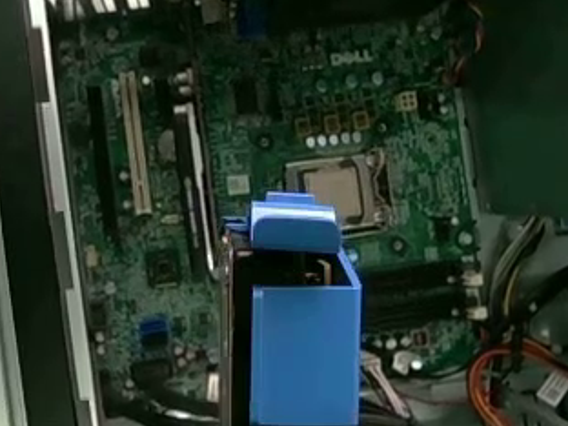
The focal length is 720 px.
The z-distance from the camera to point (346,377) is 0.130m.
The z-distance from the camera to point (164,348) is 0.438m.
The estimated depth of point (202,35) from the camera is 0.440m.
From the viewpoint of this photo, point (142,295) is 0.437m away.
Point (350,144) has a depth from the camera of 0.451m.
